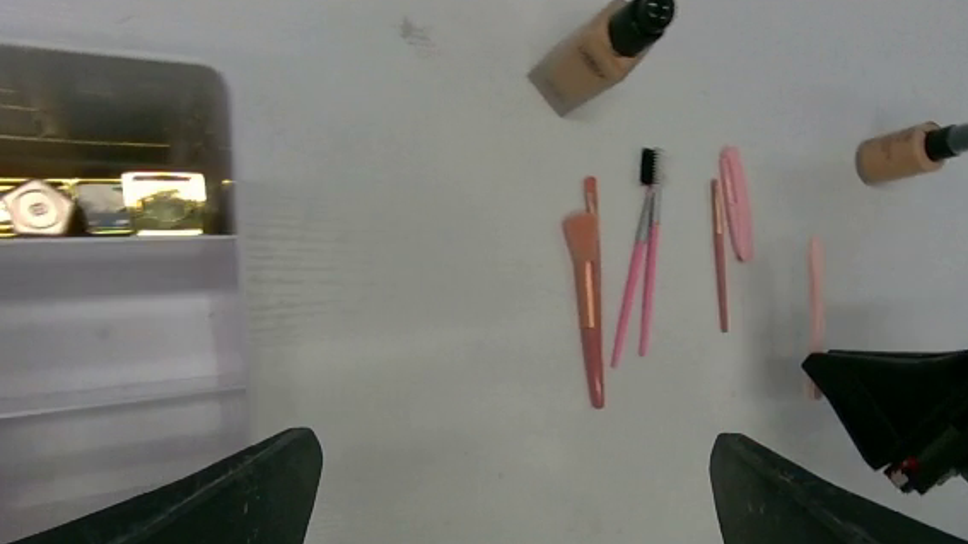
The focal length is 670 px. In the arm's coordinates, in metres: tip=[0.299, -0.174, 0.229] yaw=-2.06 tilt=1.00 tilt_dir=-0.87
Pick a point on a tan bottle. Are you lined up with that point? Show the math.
Tan bottle: at (601, 53)
Going straight down, the gripper lands at: (317, 406)
Offset right in the picture: about 0.120 m
Offset up in the picture: about 0.176 m
Picture right, in the arm's axes = (cos(yaw), sin(yaw)) = (cos(-2.06), sin(-2.06)) = (-0.470, -0.883)
Picture up, in the arm's axes = (-sin(yaw), cos(yaw)) = (0.883, -0.470)
Move = offset right * picture right + offset up * picture up = 0.120 * (-0.470, -0.883) + 0.176 * (0.883, -0.470) = (0.099, -0.189) m
Goal = tip + move = (0.299, -0.174) + (0.099, -0.189) = (0.398, -0.363) m
Length of the move = sqrt(0.099^2 + (-0.189)^2) = 0.213 m
Lined up (within 0.02 m)? 0.213 >= 0.02, so no
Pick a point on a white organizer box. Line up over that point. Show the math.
White organizer box: at (123, 331)
Going straight down, the gripper lands at: (317, 406)
Offset right in the picture: about -0.084 m
Offset up in the picture: about 0.035 m
Picture right, in the arm's axes = (cos(yaw), sin(yaw)) = (cos(-2.06), sin(-2.06)) = (-0.470, -0.883)
Picture up, in the arm's axes = (-sin(yaw), cos(yaw)) = (0.883, -0.470)
Move = offset right * picture right + offset up * picture up = -0.084 * (-0.470, -0.883) + 0.035 * (0.883, -0.470) = (0.070, 0.058) m
Goal = tip + move = (0.299, -0.174) + (0.070, 0.058) = (0.369, -0.116) m
Length of the move = sqrt(0.070^2 + 0.058^2) = 0.091 m
Lined up to begin with (within 0.02 m)? 0.091 >= 0.02, so no
